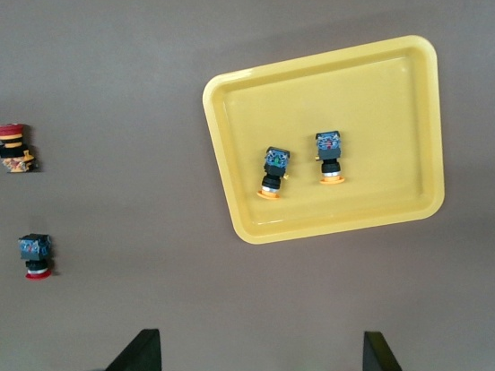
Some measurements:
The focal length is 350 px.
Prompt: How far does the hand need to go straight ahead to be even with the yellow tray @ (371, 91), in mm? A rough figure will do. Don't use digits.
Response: three hundred seventy-four millimetres

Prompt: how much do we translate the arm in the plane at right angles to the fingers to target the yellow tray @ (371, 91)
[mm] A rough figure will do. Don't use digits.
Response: right one hundred thirty-seven millimetres and up one hundred ninety-nine millimetres

